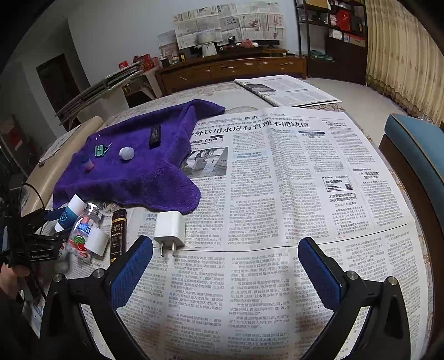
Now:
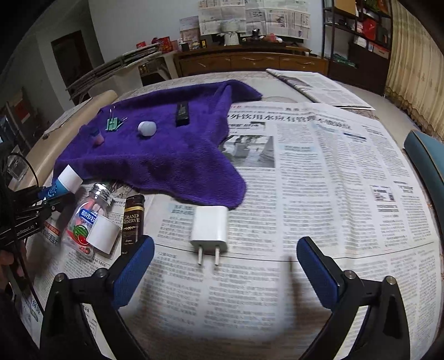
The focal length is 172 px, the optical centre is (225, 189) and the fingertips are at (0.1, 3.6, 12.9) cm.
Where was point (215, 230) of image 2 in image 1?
[170, 229]
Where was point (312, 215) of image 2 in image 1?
[255, 212]
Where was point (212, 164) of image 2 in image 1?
[170, 179]
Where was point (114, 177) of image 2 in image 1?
[102, 197]
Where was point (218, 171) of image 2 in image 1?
[176, 184]
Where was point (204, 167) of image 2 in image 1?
[165, 182]
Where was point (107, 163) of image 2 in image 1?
[96, 186]
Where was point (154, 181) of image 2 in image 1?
[132, 197]
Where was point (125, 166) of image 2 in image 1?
[109, 187]
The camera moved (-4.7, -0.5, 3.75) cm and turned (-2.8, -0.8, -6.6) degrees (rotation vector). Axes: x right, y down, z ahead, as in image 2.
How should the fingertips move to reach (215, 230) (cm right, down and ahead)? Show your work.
In image 1: (170, 229)
Lens distortion: too large to triangulate
Estimated depth ≈ 11.8 cm
Right of the camera = (x - centre x) × depth / focal length = (215 - 225) × 11.8 / 172 = -0.7 cm
Down from the camera = (y - centre y) × depth / focal length = (230 - 189) × 11.8 / 172 = 2.8 cm
Offset = (right, down, depth) - fingertips = (-0.7, 2.8, 11.8) - (0.1, 3.6, 12.9) = (-0.8, -0.8, -1.1) cm
Between the fingers? maybe
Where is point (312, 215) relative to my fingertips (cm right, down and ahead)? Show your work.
In image 1: (255, 212)
Lens distortion: too large to triangulate
Estimated depth ≈ 14.0 cm
Right of the camera ≈ 7.9 cm
Down from the camera ≈ 2.4 cm
Offset = (right, down, depth) - fingertips = (7.9, 2.4, 14.0) - (0.1, 3.6, 12.9) = (7.8, -1.2, 1.1) cm
Between the fingers? no
